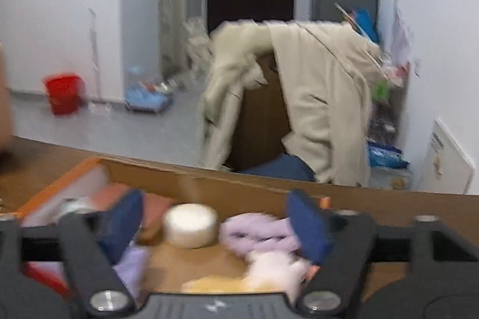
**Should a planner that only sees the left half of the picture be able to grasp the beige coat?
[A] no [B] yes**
[A] no

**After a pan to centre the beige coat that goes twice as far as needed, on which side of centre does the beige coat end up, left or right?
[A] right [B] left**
[B] left

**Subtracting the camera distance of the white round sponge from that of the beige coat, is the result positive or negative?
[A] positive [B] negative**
[A] positive

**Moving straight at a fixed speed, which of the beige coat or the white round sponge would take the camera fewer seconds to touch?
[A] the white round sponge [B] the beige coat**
[A] the white round sponge

